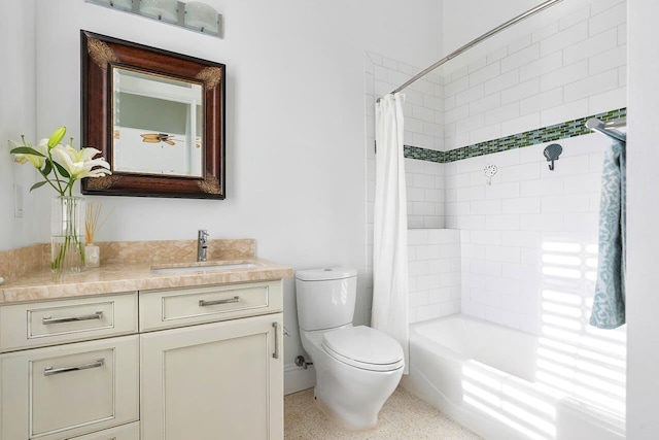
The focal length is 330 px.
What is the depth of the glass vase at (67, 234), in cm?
135.5
